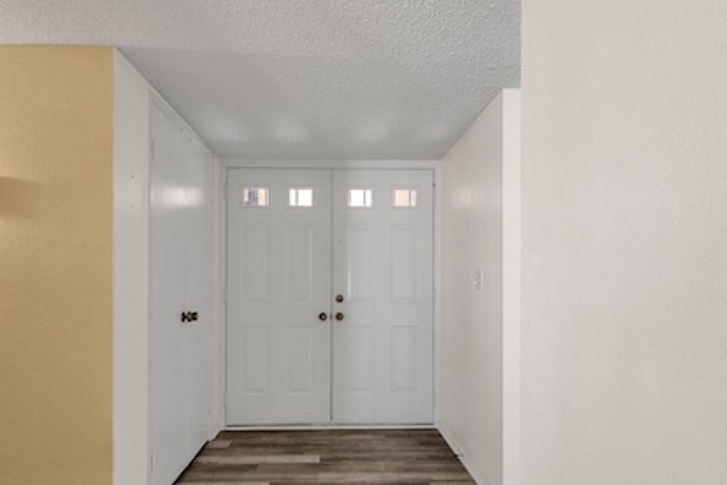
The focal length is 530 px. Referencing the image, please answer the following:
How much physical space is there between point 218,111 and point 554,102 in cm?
225

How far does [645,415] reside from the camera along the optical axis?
1.10 meters

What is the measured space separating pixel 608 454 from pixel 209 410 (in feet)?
11.5

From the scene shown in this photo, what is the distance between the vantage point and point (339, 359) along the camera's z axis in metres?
4.57

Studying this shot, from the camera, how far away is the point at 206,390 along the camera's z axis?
4025 millimetres

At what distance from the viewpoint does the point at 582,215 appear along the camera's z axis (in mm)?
1437

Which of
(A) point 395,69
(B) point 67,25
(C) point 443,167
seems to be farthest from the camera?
(C) point 443,167

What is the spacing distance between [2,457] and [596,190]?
262cm

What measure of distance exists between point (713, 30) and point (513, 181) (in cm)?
204

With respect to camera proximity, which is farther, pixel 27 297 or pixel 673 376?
pixel 27 297

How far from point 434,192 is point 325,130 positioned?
137cm

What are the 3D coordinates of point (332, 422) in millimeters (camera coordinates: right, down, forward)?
(-274, 1587, 4525)

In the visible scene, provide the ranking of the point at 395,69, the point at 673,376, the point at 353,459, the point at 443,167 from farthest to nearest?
the point at 443,167
the point at 353,459
the point at 395,69
the point at 673,376

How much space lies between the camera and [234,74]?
2.70 metres

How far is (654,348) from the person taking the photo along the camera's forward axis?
1087mm

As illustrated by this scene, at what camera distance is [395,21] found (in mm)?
2171

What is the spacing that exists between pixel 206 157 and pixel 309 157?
88cm

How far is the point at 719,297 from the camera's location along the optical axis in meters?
0.91

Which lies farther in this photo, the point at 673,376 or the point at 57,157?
the point at 57,157

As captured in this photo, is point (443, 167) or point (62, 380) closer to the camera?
point (62, 380)

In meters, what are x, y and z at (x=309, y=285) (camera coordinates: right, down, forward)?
(-0.47, 0.39, 4.59)

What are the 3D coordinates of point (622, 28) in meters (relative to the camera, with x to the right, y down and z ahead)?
(0.58, -0.48, 1.26)

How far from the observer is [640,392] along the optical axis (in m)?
1.12
